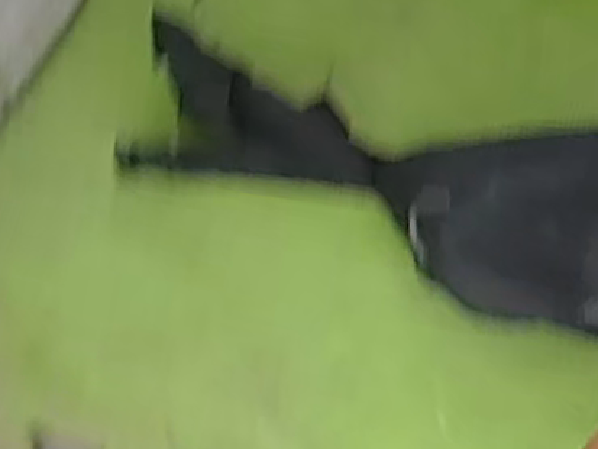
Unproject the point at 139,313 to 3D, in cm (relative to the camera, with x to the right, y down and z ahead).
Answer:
(-9.7, 5.4, 60.3)

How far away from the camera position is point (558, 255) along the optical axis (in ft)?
1.855

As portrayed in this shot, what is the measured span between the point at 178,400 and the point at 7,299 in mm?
122

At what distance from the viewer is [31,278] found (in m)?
0.605

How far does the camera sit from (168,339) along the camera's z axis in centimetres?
60.1

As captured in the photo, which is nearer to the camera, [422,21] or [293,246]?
[293,246]

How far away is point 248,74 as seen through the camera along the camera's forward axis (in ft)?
2.092

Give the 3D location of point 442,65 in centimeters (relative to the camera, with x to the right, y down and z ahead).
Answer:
(10.0, -11.1, 69.2)

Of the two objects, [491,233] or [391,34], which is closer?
[491,233]

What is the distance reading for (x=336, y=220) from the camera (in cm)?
62.4

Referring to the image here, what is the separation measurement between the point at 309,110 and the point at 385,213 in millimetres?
85

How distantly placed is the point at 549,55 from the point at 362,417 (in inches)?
11.20

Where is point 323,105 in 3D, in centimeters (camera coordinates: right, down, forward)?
(1.6, -8.0, 65.8)

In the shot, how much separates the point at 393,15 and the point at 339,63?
2.02 inches

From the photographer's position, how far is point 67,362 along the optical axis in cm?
59.3

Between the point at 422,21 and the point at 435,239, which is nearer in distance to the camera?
the point at 435,239

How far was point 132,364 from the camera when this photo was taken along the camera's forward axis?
59.5 cm

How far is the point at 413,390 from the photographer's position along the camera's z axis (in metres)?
0.588

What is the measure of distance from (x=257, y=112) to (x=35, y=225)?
0.517 feet

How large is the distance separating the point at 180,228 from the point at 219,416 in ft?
0.387

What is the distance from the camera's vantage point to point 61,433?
1.944ft
